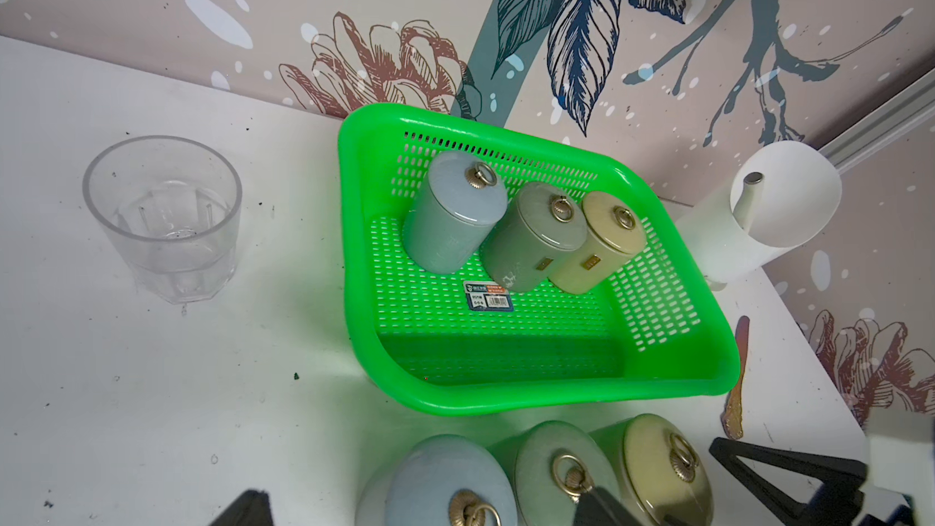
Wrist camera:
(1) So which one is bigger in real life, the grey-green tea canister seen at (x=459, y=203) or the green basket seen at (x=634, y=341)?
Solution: green basket
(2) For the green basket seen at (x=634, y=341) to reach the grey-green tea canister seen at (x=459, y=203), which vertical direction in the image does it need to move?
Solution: up
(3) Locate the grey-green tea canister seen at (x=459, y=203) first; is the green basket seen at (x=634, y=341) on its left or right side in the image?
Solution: right
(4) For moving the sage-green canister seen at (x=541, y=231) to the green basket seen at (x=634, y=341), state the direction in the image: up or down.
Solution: down
